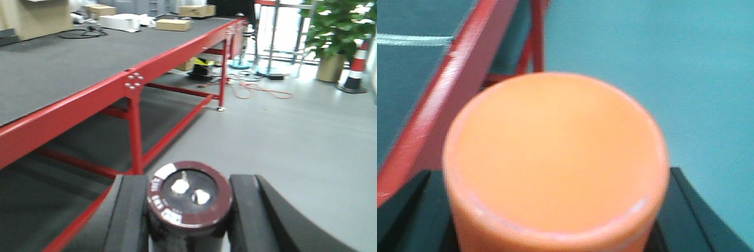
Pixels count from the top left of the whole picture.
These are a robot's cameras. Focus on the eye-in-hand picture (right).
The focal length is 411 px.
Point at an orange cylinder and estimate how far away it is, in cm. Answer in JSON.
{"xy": [555, 156], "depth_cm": 8.8}
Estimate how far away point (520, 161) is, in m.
0.087
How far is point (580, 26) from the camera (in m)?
2.025
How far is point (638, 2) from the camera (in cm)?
216.6
